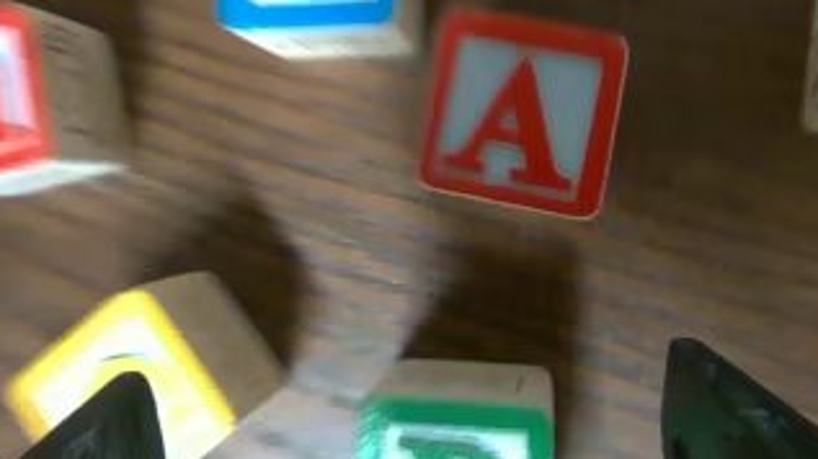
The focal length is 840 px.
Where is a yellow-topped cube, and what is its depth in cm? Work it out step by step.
Position in the image: (171, 333)
Edge pixels: (91, 316), (200, 456)
Size in pixels = √((200 - 91)² + (456 - 316)²) = 177 px
Physical size ≈ 3.0 cm
Distance from the camera = focal length × physical size / size in pixels = 840 × 3.0 / 177 = 14.2 cm
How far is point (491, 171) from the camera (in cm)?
13.2
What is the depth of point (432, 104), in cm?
13.4
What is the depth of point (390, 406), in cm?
13.2
